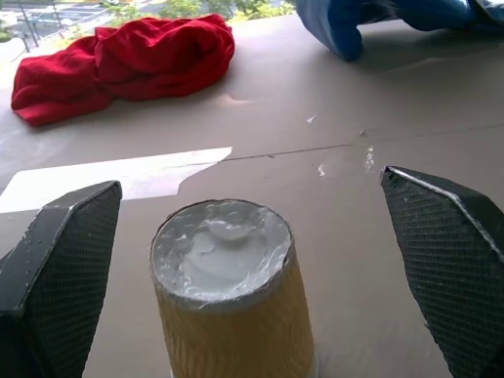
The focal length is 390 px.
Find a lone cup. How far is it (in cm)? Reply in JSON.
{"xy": [231, 305], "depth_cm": 11.9}
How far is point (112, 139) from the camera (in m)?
0.383
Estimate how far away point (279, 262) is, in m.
0.129
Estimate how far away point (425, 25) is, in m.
0.413
